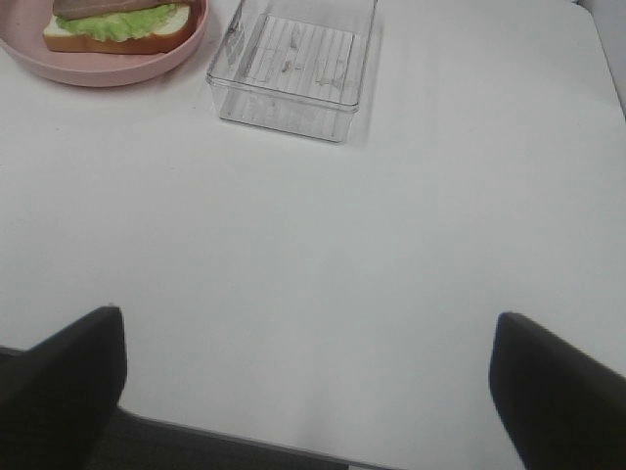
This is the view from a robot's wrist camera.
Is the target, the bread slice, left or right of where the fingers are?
left
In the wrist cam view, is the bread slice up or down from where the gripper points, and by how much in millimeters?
74 up
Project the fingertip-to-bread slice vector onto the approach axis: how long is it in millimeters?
416
